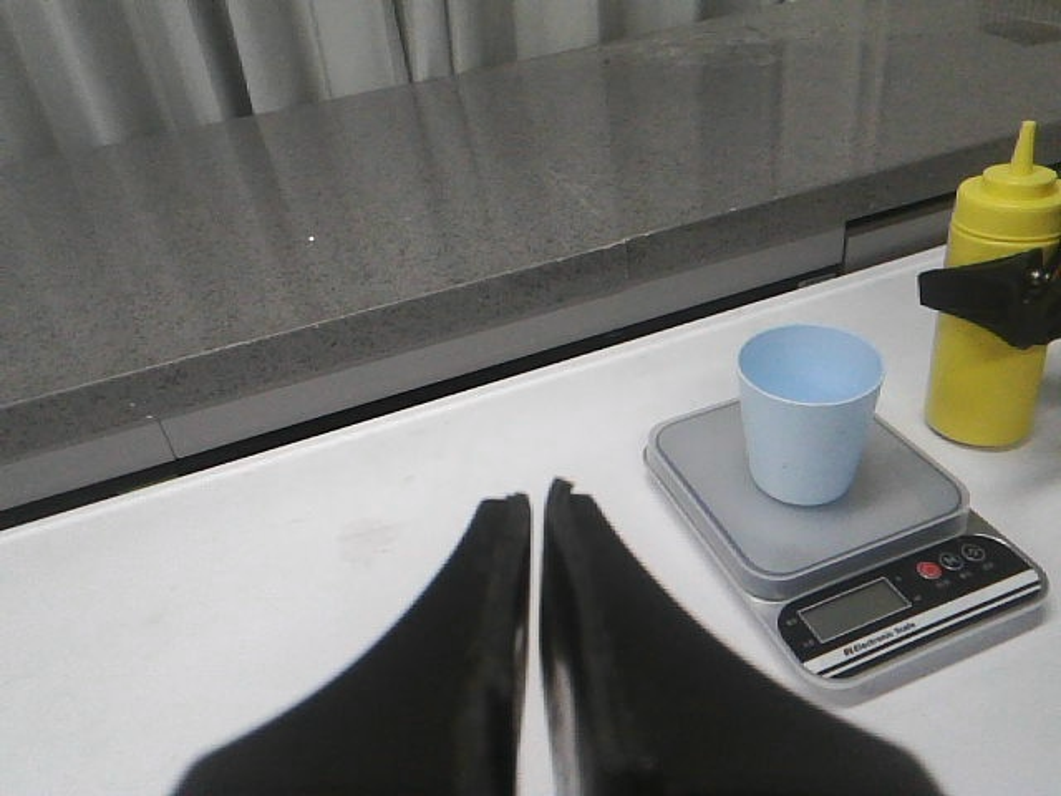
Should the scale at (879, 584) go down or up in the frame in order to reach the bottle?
up

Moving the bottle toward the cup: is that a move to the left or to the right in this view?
left

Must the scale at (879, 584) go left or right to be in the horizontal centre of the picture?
left

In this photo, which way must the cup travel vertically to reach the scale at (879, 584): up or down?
down

